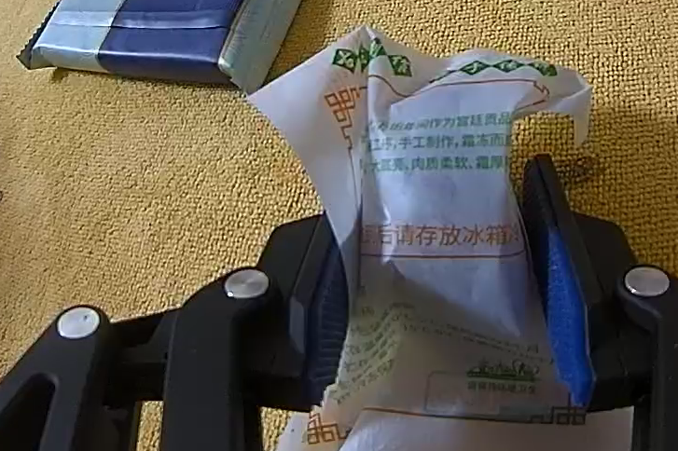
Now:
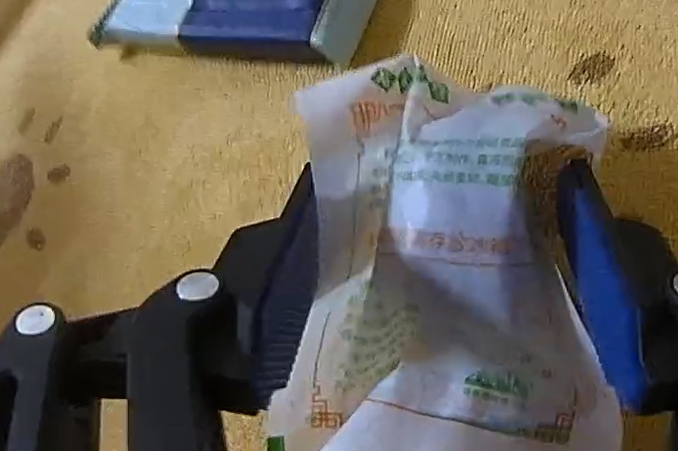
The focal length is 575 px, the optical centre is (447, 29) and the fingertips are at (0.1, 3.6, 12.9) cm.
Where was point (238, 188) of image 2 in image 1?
[150, 217]
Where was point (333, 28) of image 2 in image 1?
[243, 49]
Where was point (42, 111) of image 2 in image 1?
out of view
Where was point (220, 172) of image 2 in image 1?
[135, 200]
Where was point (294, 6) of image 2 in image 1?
[206, 24]
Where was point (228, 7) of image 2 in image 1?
[145, 27]
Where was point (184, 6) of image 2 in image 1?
[105, 26]
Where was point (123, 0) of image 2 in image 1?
[52, 19]
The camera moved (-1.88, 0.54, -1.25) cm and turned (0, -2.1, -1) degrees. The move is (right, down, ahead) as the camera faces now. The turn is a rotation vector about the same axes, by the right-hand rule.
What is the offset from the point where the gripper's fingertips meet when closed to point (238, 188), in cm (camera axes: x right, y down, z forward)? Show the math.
Match in image 1: (150, 217)
Lens distortion: too large to triangulate
Depth ≈ 15.9 cm
Right of the camera ≈ -6.2 cm
Down from the camera ≈ 4.8 cm
Offset = (right, down, depth) − fingertips = (-6.2, 4.8, 15.9) − (0.1, 3.6, 12.9) = (-6.3, 1.2, 3.0) cm
Is that point where the fingertips would close? no
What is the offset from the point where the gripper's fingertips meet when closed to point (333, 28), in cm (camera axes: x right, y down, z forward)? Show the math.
Match in image 1: (243, 49)
Lens distortion: too large to triangulate
Depth ≈ 17.4 cm
Right of the camera = (x − centre x) × depth ÷ focal length = (333 − 447) × 17.4 ÷ 575 = -3.4 cm
Down from the camera = (y − centre y) × depth ÷ focal length = (28 − 29) × 17.4 ÷ 575 = 0.0 cm
Offset = (right, down, depth) − fingertips = (-3.4, 0.0, 17.4) − (0.1, 3.6, 12.9) = (-3.5, -3.6, 4.5) cm
Is that point where the fingertips would close? no
